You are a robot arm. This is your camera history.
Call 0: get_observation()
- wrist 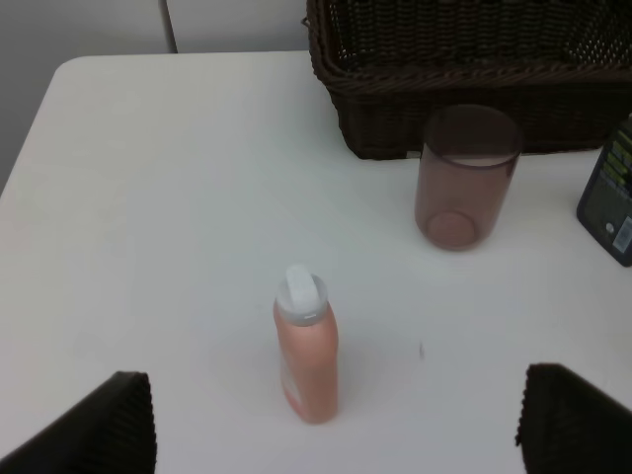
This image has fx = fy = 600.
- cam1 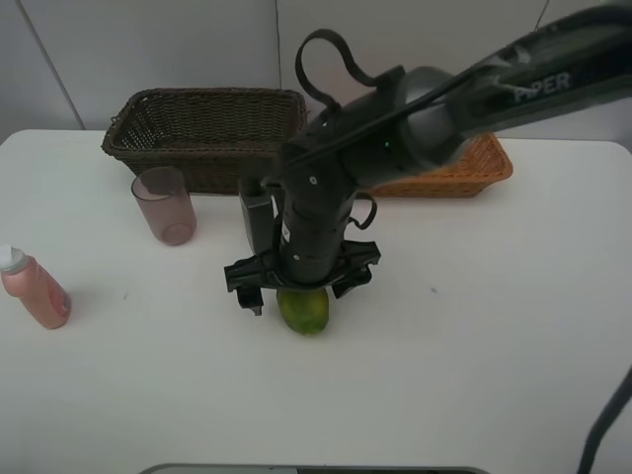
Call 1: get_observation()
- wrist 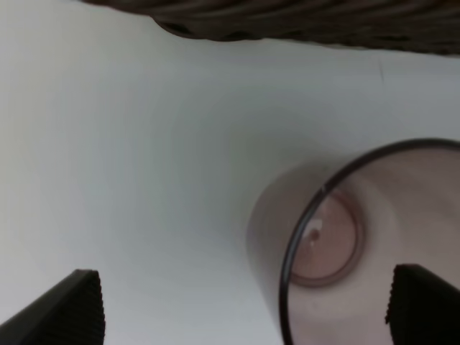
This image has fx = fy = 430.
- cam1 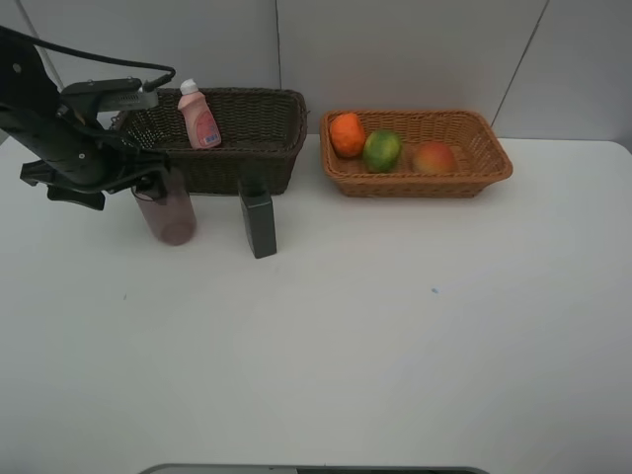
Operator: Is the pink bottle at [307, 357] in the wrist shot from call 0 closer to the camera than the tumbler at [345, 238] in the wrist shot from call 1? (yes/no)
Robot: No.
